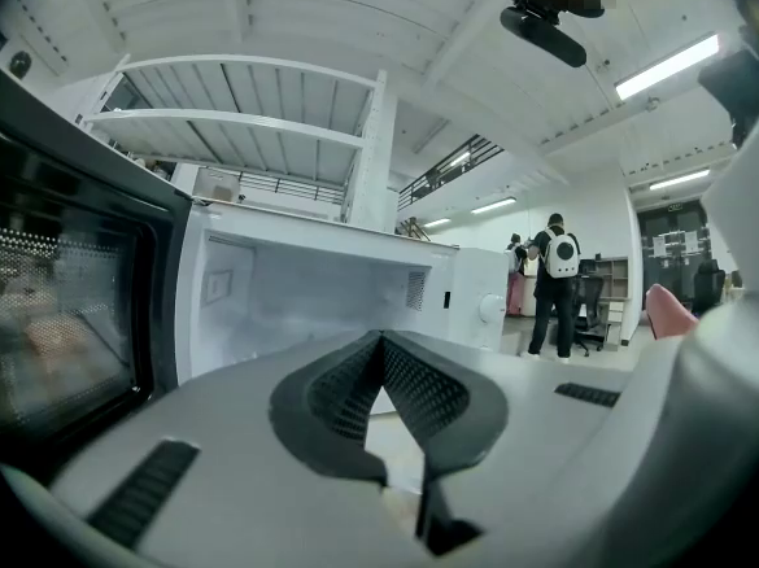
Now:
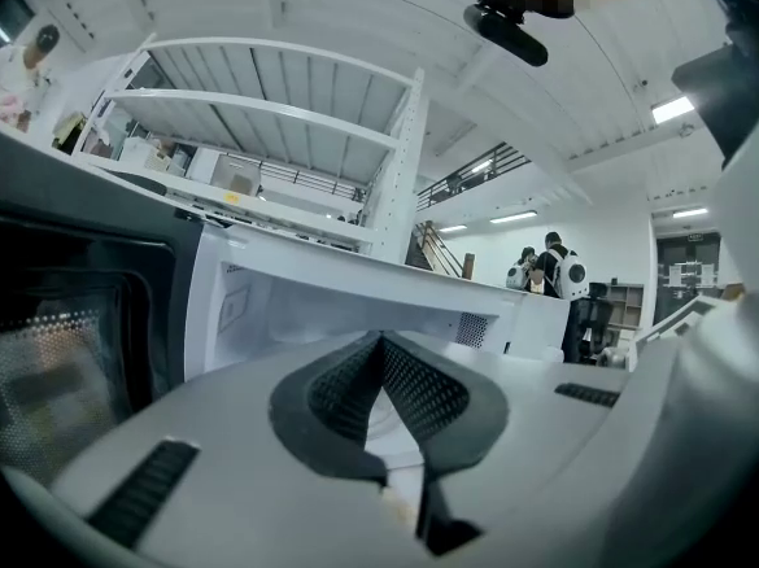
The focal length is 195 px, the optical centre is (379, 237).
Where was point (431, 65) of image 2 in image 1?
[398, 66]
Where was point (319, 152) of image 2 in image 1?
[294, 158]
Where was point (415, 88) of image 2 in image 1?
[378, 89]
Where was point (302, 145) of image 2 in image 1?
[277, 153]
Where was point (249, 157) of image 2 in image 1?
[228, 169]
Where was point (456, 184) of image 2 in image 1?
[435, 179]
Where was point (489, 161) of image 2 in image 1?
[466, 154]
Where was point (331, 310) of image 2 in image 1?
[306, 292]
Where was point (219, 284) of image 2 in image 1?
[203, 250]
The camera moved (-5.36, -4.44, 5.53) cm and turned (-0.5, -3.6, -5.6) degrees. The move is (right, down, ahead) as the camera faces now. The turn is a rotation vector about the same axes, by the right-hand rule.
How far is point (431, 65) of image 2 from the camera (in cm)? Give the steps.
Match in image 1: (398, 66)
Lens distortion: too large to triangulate
Depth ≈ 153.9 cm
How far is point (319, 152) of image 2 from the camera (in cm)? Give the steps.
Match in image 1: (294, 158)
Lens distortion: too large to triangulate
Depth ≈ 101.5 cm
